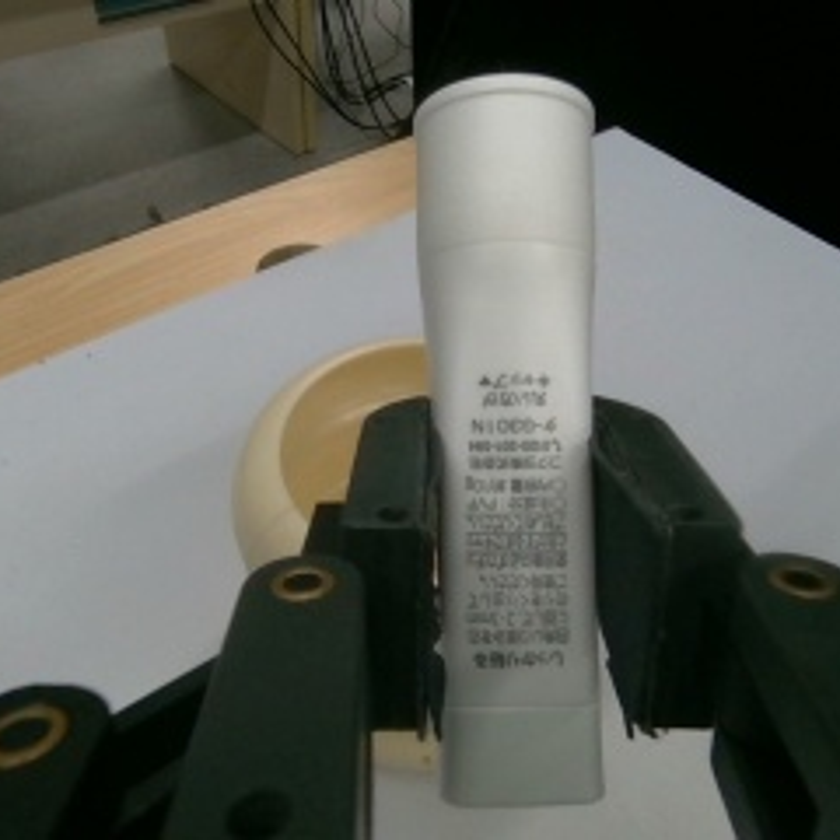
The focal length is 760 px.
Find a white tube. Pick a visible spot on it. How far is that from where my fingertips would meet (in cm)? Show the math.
Where the fingertips would meet: at (496, 470), depth: about 11.4 cm
White tube: at (505, 215), depth: about 8.8 cm
Forward = object depth - fingertip depth = 8.8 - 11.4 = -2.6 cm
Right of the fingertips: about -0.1 cm
Down from the fingertips: about -3.1 cm
Total distance = sqrt(forward^2 + right^2 + down^2) = sqrt((-2.6)^2 + (-0.1)^2 + (-3.1)^2) = 4.0 cm
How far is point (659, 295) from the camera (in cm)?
40.6
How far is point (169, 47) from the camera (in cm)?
193.9
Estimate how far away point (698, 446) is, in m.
0.335
